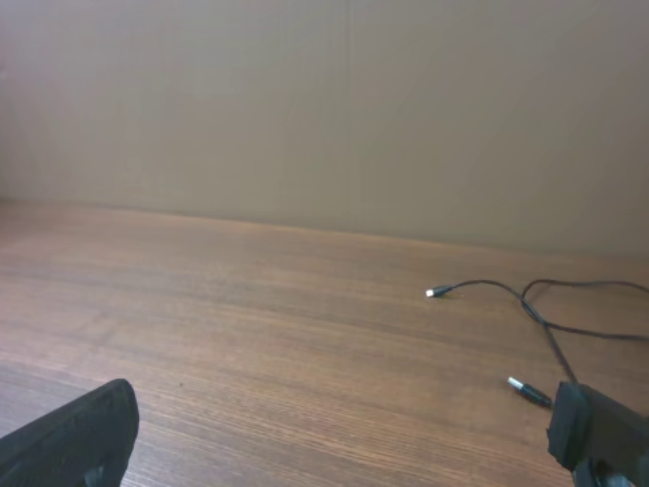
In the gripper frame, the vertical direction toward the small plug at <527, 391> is down.
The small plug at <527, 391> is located 12.1 inches from the end effector's fingertips.
